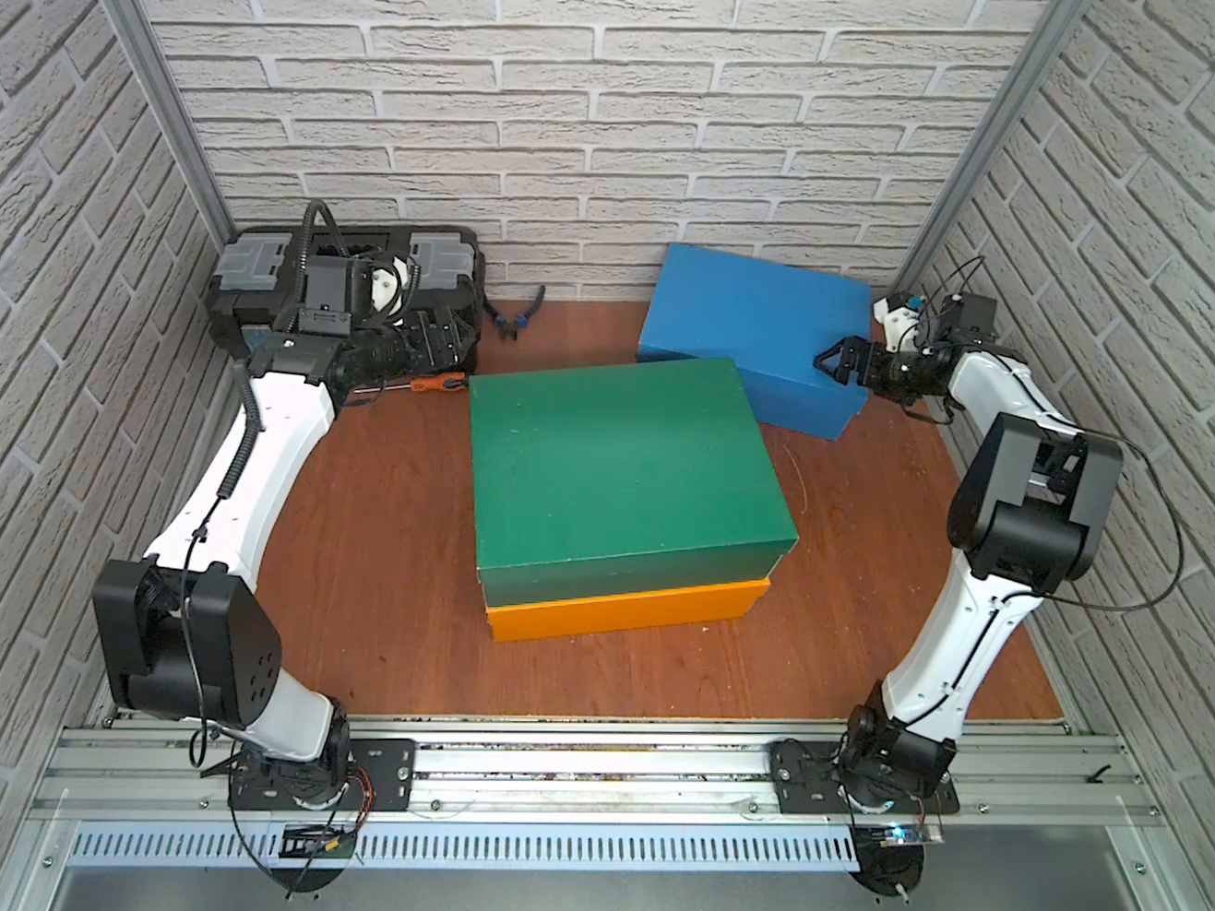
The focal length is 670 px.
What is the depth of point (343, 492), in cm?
98.2
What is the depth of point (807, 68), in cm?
93.1
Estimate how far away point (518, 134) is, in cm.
101.7
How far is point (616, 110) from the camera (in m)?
0.985
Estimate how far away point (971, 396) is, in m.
0.689
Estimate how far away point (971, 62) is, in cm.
92.0
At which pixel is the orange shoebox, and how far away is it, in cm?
(510, 621), 78.3 cm
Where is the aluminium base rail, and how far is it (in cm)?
(558, 771), 77.2 cm
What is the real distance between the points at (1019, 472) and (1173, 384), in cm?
31.7
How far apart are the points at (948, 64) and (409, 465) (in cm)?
96.0
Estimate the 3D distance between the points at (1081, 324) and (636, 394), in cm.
56.5
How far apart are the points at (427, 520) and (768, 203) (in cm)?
74.8
